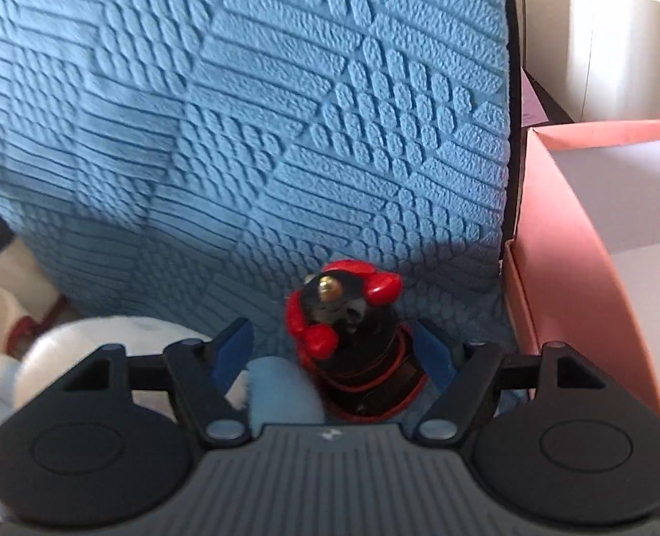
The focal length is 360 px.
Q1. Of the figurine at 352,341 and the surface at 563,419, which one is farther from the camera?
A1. figurine at 352,341

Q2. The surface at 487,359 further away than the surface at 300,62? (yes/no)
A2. No

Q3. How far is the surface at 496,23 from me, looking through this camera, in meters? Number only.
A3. 0.114

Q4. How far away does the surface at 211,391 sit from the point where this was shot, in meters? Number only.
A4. 0.072

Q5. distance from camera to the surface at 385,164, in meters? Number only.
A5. 0.172

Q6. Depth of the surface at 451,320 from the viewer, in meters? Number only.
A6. 0.236

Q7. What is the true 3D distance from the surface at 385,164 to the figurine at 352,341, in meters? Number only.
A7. 0.086

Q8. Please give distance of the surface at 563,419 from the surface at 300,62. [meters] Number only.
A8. 0.155

